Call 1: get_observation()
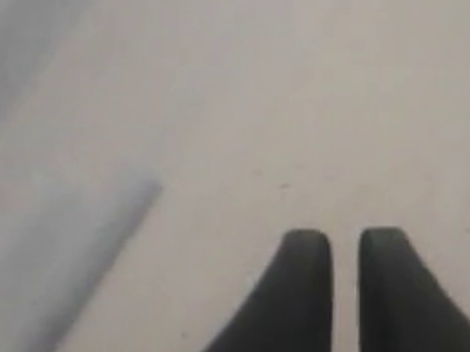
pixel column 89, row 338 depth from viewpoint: 22 centimetres.
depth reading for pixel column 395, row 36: 22 centimetres.
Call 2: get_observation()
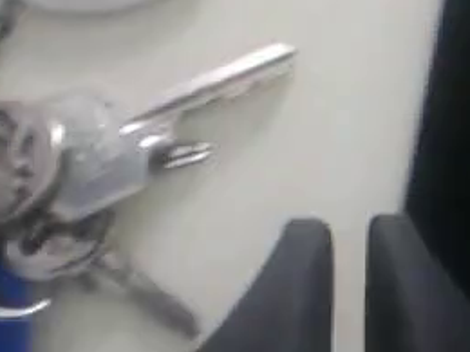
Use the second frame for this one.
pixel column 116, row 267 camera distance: 15 centimetres.
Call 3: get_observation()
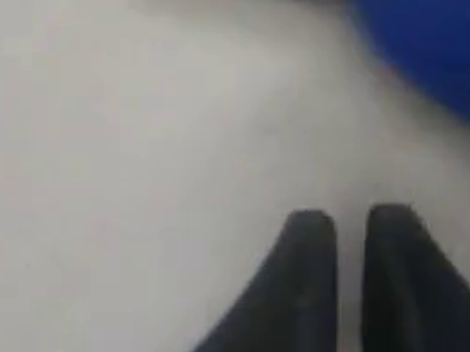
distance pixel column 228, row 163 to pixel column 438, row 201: 3 centimetres.
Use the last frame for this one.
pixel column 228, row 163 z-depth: 13 centimetres.
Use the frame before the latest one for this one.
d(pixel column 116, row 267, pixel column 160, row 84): 3 centimetres.
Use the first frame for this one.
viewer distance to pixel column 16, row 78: 24 centimetres.
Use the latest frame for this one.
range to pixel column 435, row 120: 12 centimetres.
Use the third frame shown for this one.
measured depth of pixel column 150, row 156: 13 centimetres.
